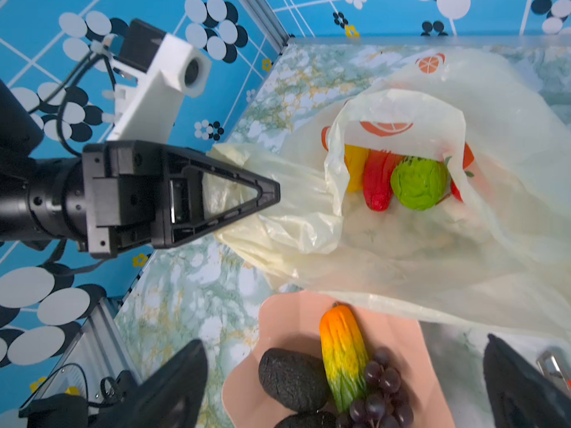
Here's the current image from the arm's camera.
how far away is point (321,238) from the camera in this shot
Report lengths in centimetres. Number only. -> 21.5
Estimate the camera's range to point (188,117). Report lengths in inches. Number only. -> 27.9
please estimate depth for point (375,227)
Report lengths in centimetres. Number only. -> 37.7
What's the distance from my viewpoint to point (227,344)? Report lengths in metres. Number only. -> 0.469
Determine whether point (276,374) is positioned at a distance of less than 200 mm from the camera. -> No.
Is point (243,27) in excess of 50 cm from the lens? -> Yes.
